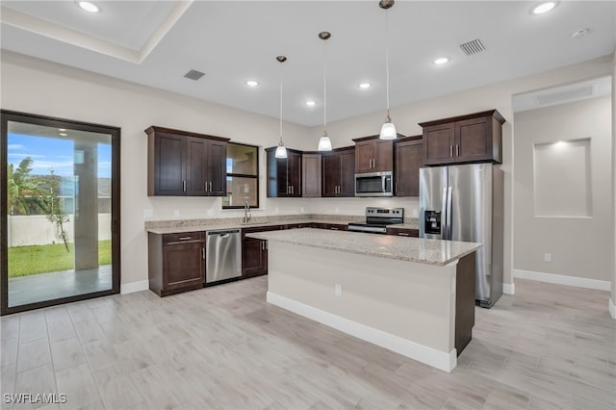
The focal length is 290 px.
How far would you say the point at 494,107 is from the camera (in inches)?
168

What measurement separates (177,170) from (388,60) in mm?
3364

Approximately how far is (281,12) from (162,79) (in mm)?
2380

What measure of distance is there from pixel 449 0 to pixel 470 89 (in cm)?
240

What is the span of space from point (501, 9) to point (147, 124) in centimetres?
463

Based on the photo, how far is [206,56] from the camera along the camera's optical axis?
11.4 feet

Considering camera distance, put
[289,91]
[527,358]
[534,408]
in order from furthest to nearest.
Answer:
[289,91]
[527,358]
[534,408]

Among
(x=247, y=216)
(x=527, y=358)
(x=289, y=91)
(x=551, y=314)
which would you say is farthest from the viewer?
(x=247, y=216)

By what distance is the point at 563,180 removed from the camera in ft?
15.8

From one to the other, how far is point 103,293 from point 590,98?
7.75 metres

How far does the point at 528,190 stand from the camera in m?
5.09

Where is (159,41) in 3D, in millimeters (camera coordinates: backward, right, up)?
(-3162, -1612, 1769)

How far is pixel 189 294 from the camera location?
13.9ft

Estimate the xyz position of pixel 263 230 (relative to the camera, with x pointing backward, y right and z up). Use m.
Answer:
(-5.26, -0.81, -0.46)

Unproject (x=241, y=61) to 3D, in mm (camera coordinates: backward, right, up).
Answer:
(-3605, -827, 1779)

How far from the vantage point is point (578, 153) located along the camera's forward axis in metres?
4.69

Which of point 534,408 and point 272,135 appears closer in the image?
point 534,408

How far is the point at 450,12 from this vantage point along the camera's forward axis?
2.67 m

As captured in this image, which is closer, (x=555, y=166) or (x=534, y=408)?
(x=534, y=408)

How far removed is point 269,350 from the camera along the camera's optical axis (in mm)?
2633

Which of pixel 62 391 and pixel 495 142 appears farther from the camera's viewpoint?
pixel 495 142

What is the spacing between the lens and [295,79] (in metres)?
4.17

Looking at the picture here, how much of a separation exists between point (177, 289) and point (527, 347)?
4201 millimetres
